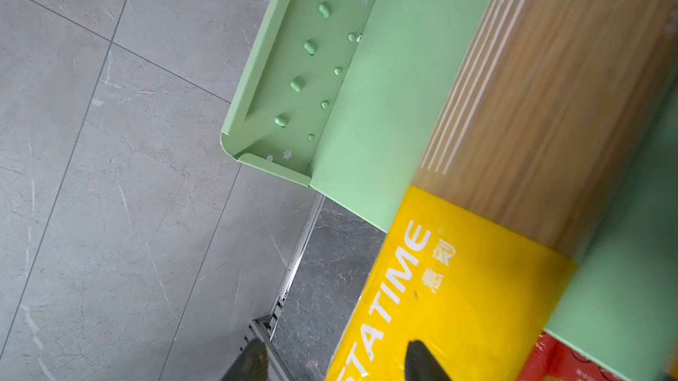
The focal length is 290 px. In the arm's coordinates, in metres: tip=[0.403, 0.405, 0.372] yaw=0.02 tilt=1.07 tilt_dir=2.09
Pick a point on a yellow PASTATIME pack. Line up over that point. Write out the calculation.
Yellow PASTATIME pack: pixel (454, 277)
Going straight down, the gripper lands at: (396, 347)
Error right in the picture ≈ 0.027 m
Error up in the picture ≈ 0.023 m
Picture right, in the arm's axes = (cos(yaw), sin(yaw)) = (cos(0.02), sin(0.02)) = (1.000, 0.020)
Picture up, in the arm's axes = (-sin(yaw), cos(yaw)) = (-0.020, 1.000)
Move = error right × picture right + error up × picture up = 0.027 × (1.000, 0.020) + 0.023 × (-0.020, 1.000) = (0.027, 0.024) m
Goal = tip + move = (0.403, 0.405) + (0.027, 0.024) = (0.430, 0.429) m
Length of the move = √(0.027² + 0.024²) = 0.036 m
Lined up to begin with (within 0.02 m)? 0.036 ≥ 0.02, so no
